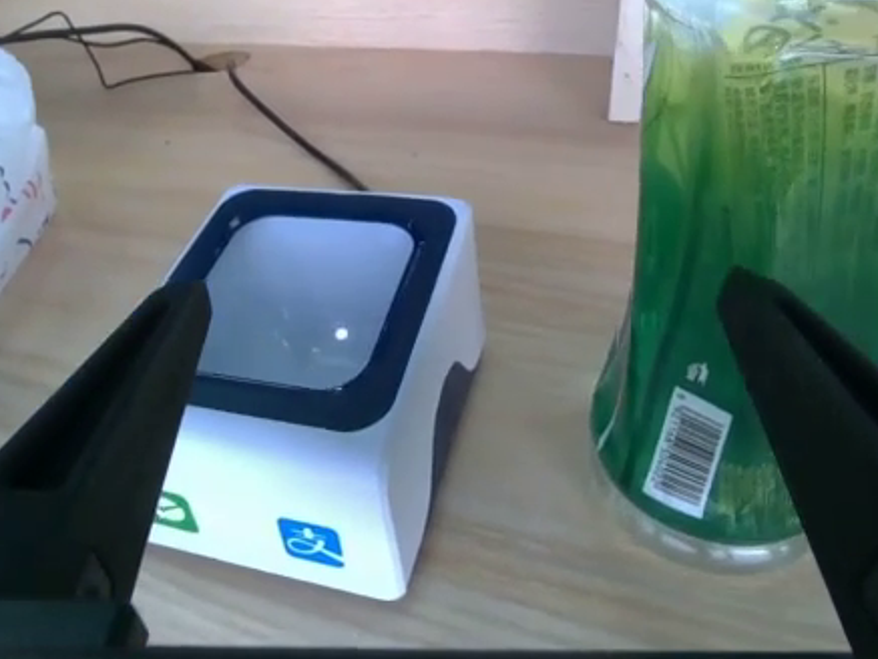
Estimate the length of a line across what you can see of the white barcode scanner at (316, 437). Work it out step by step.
True size ≈ 12.3 cm
Endpoints: (307, 580), (334, 191)
Size in the image = √((334 - 307)² + (580 - 191)²) = 390 px
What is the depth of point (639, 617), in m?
0.177
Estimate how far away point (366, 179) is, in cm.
37.8
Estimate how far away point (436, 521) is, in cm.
20.4
